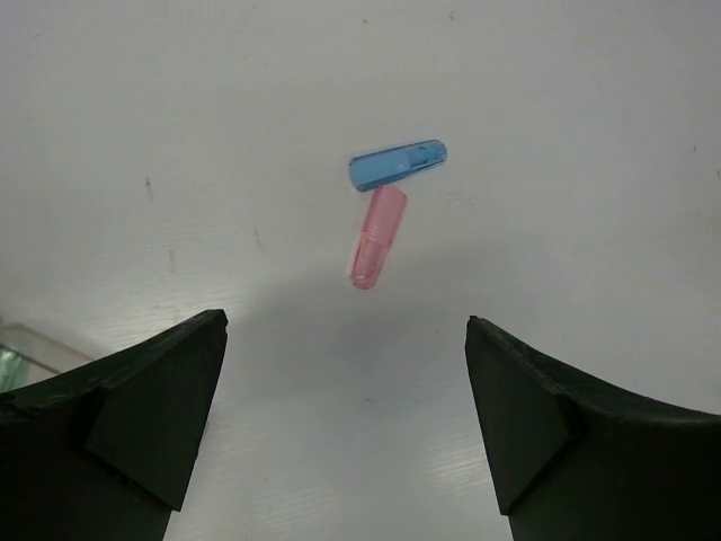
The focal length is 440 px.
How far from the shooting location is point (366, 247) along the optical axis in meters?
0.34

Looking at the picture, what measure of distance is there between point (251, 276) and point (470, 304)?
179 mm

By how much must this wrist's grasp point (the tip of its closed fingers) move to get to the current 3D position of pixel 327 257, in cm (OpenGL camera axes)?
(-2.0, 3.0, -19.9)

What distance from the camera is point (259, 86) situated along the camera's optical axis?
0.35 m

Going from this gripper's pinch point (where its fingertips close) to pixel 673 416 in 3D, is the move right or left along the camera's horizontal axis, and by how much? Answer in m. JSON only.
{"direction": "right", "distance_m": 0.053}

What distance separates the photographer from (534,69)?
0.41m

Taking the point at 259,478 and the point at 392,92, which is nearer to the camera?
the point at 259,478

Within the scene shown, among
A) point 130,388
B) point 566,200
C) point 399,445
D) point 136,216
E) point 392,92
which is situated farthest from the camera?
point 566,200

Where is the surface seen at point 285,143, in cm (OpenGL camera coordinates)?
(-5.9, 10.4, -35.0)

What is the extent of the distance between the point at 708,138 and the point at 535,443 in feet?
1.66

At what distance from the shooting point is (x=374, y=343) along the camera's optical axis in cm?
35.0

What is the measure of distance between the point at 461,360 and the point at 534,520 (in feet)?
0.91

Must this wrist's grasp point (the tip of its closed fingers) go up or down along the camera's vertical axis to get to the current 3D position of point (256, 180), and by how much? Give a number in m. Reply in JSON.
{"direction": "up", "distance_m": 0.089}

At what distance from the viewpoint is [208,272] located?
1.077 feet

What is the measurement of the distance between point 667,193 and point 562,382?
43.8 cm

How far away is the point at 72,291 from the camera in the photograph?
307mm

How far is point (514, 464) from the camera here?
0.336ft

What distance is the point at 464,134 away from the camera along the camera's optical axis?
0.38 m

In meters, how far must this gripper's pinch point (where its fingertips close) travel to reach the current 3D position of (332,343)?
0.20

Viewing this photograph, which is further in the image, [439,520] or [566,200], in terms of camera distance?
[566,200]

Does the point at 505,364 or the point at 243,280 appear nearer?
the point at 505,364

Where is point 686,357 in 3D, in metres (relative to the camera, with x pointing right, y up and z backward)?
(0.308, -0.079, -0.413)

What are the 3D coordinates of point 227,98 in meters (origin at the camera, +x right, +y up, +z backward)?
(-0.104, 0.137, -0.343)

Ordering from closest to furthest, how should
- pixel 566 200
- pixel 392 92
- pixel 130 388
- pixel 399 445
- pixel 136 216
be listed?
1. pixel 130 388
2. pixel 136 216
3. pixel 399 445
4. pixel 392 92
5. pixel 566 200

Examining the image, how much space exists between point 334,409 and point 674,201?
0.38 meters

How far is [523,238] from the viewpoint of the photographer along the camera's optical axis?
0.39 metres

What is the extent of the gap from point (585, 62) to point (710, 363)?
1.023ft
